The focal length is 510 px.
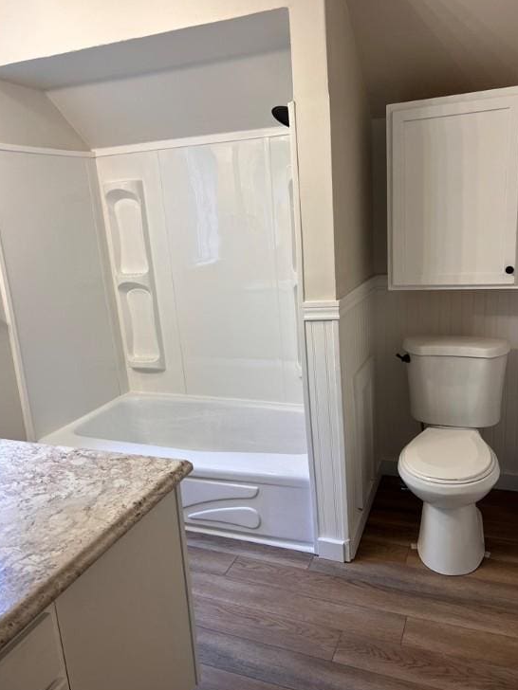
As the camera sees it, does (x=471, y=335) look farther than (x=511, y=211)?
Yes

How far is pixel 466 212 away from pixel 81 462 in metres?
1.77

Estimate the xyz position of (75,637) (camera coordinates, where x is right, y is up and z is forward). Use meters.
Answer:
(-0.34, -0.54, 0.96)

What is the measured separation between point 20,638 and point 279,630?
4.14ft

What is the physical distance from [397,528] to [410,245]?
1300 mm

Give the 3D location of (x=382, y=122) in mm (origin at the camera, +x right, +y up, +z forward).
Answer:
(601, 1079, 2475)

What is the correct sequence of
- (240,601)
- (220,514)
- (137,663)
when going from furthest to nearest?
(220,514)
(240,601)
(137,663)

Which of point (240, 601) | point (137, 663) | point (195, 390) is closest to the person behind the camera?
point (137, 663)

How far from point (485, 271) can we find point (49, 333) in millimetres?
2112

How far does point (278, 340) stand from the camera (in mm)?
2862

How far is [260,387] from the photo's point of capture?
118 inches

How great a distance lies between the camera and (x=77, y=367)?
2.87 meters

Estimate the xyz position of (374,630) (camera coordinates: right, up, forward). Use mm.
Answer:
(410, -1017, 1832)

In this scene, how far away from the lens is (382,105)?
2.41 metres

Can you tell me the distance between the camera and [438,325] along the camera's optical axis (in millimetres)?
2583

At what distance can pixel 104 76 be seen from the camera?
236 cm

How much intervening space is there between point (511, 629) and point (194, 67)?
8.38 feet

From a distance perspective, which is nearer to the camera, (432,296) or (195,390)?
(432,296)

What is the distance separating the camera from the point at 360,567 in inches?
84.9

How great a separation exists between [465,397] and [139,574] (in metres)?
1.68

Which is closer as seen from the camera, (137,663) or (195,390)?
(137,663)

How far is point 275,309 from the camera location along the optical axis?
9.25 feet

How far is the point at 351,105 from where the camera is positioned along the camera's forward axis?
2.07 metres
